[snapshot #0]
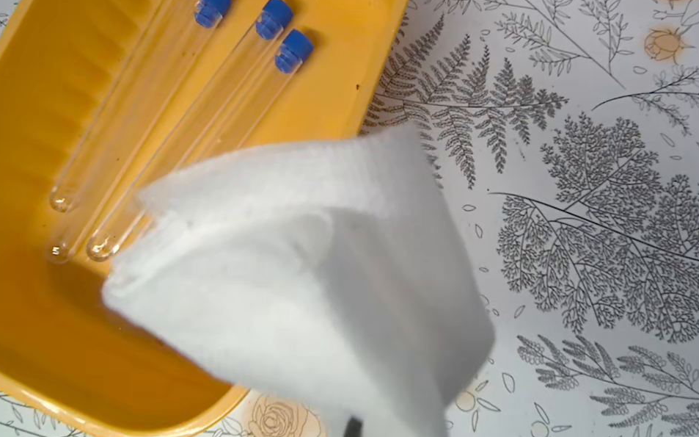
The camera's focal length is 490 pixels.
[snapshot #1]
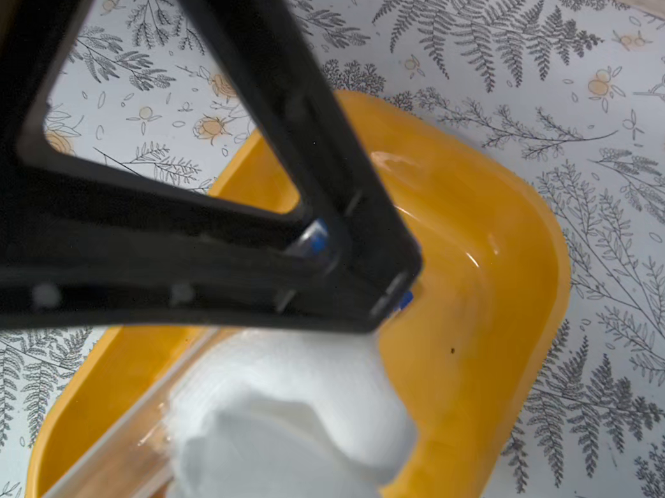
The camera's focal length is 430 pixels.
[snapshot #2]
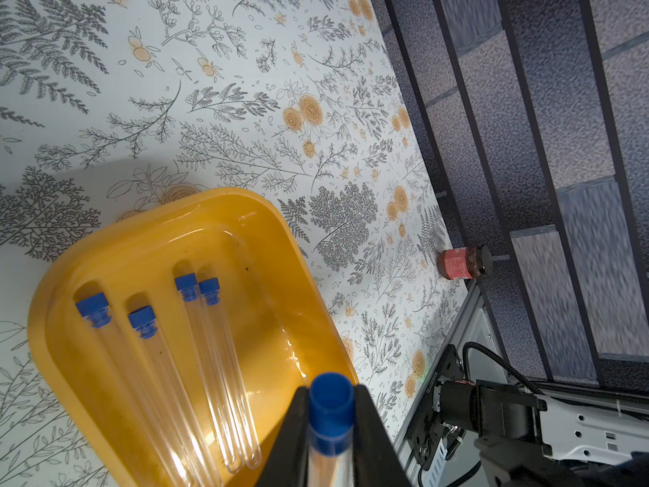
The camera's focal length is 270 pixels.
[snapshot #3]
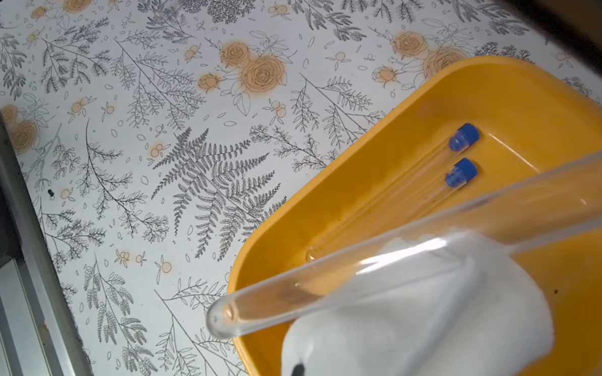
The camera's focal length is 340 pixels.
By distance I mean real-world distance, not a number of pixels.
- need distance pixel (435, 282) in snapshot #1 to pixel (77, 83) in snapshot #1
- About 11.0 in.
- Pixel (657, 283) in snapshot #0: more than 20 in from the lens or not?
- no
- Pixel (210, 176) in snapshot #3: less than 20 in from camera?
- yes
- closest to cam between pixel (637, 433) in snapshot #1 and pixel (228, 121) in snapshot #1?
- That would be pixel (637, 433) in snapshot #1.
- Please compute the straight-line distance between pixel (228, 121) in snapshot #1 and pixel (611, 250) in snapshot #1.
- 9.9 in or so.
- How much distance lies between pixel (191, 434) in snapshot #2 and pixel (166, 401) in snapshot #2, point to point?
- Roughly 1.3 in in a straight line.
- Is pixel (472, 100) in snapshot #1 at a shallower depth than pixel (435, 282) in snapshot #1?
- no
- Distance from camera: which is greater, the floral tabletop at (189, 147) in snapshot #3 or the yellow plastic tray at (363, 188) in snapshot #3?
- I think the floral tabletop.
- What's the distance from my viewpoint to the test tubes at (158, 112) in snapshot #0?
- The depth is 10.9 in.
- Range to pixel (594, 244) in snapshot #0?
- Roughly 9.9 in.
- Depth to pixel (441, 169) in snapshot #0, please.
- Around 10.3 in.
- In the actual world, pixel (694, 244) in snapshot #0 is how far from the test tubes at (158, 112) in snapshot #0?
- That's roughly 11.5 in.
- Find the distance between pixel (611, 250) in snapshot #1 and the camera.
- Roughly 10.7 in.
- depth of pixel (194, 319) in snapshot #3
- Roughly 10.4 in.
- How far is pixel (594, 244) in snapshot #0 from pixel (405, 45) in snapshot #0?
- Best guess: 5.6 in.
